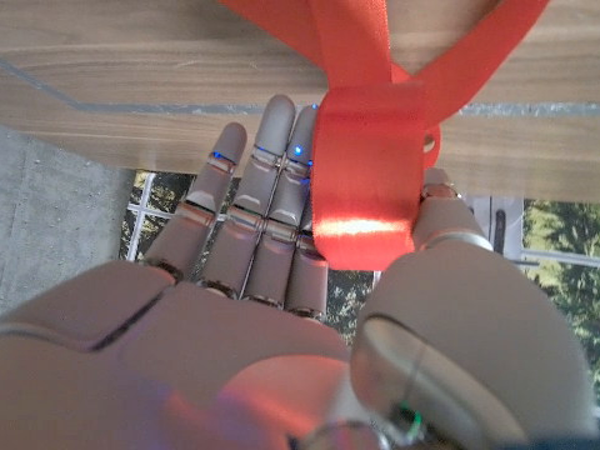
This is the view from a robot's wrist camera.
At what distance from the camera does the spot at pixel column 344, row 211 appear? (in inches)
4.0 inches

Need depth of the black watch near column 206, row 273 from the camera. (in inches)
no black watch in view

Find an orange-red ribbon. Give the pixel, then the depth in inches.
column 366, row 175, 3.8 inches

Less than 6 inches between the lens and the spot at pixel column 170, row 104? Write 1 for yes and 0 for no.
0

